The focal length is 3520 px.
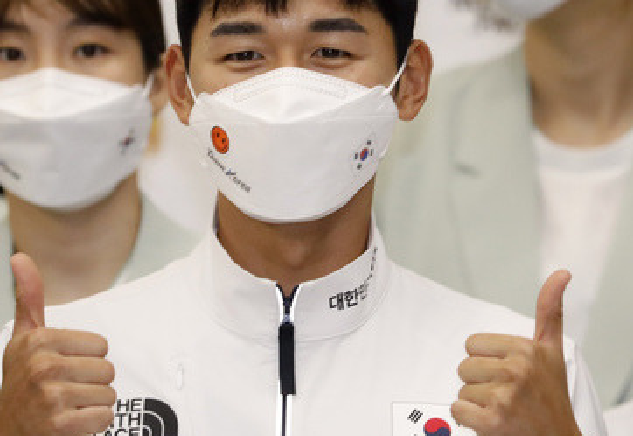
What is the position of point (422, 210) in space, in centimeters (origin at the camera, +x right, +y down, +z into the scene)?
(22, -1, 730)

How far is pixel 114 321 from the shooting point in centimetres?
471

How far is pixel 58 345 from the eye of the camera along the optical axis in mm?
4135

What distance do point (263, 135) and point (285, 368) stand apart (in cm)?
31

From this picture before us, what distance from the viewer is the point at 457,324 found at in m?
4.66

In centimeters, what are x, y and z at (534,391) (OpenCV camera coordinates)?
(25, 20, 406)

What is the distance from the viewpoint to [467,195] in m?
7.27

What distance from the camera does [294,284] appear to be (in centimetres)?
466

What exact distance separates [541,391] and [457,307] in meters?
0.65

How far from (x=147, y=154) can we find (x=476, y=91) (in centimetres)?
73

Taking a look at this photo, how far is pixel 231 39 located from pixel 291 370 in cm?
44

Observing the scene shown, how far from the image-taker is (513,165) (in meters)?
7.24

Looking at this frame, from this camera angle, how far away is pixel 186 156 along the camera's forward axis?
768cm

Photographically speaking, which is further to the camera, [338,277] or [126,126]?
[126,126]

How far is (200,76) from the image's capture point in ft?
15.2

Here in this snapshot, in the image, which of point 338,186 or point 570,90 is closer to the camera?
point 338,186

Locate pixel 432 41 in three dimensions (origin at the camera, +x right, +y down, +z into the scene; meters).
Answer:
(0.25, -0.38, 7.55)

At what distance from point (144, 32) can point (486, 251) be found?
3.36 ft

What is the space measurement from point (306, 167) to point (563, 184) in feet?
8.77

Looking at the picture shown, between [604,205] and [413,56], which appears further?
[604,205]

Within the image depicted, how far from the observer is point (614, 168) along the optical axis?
7.17 meters
